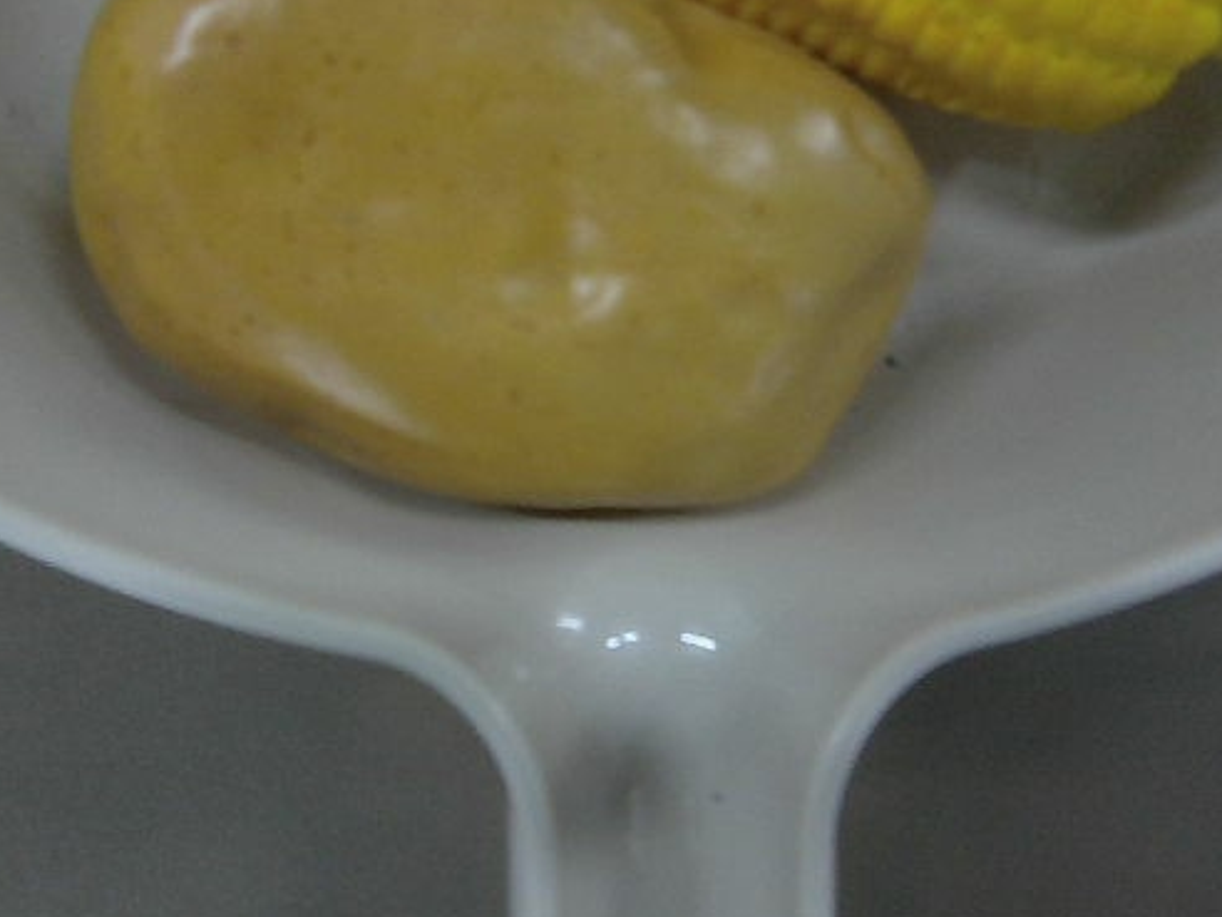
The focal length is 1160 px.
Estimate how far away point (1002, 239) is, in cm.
15.9
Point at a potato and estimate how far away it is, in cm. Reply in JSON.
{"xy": [525, 229], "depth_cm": 11.6}
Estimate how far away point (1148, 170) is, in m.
0.156
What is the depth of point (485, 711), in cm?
11.2
